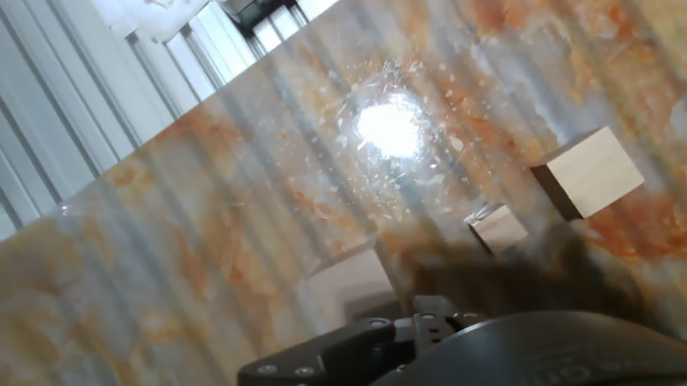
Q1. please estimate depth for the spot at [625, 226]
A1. roughly 39.4 cm

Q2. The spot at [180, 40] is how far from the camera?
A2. roughly 42.6 cm

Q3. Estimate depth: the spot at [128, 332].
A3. roughly 43.5 cm

